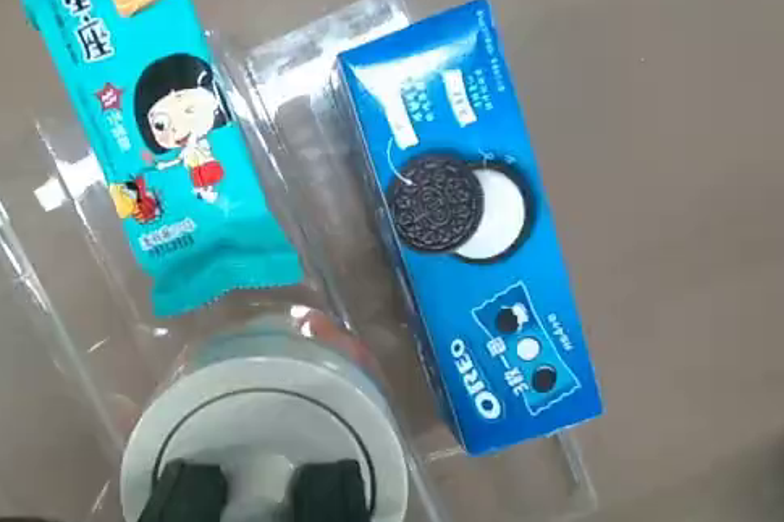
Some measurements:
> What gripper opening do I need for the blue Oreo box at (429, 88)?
0.063 m
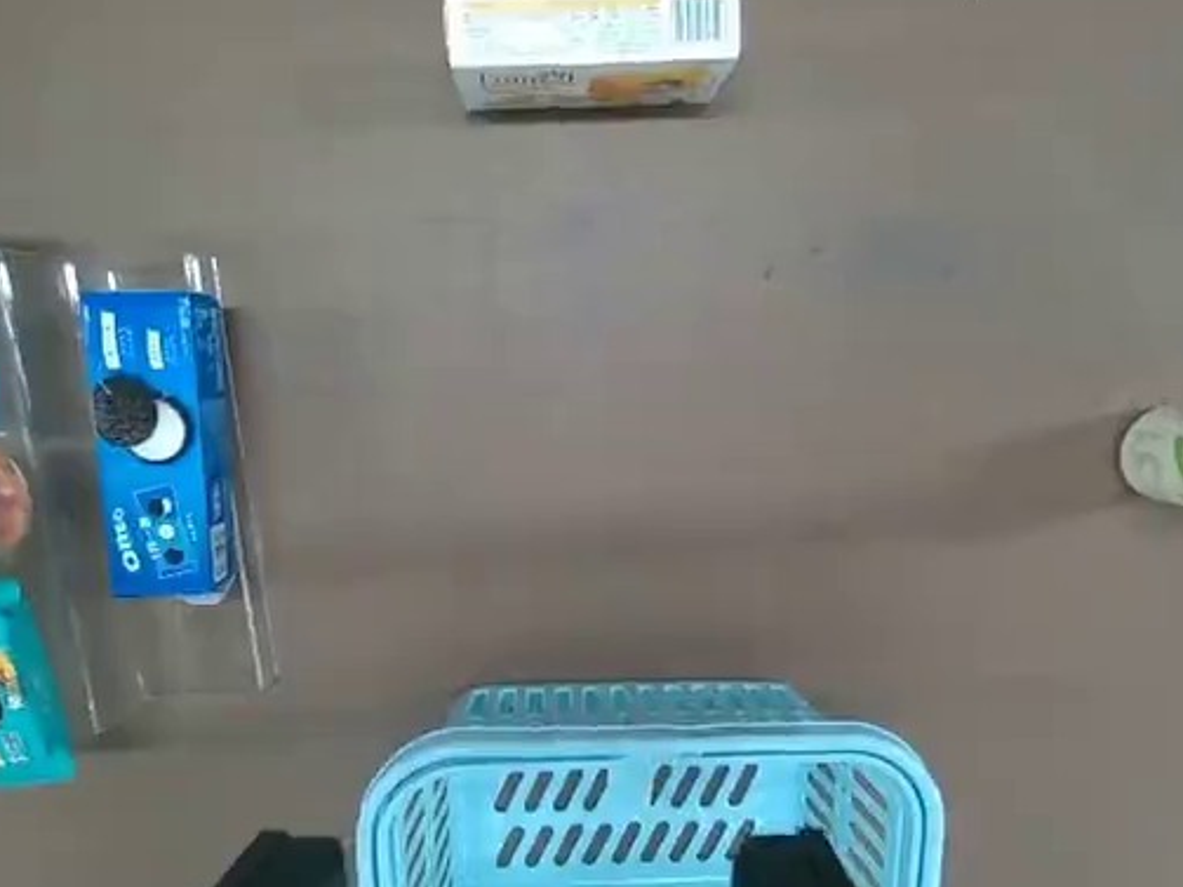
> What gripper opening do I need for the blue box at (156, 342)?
0.075 m
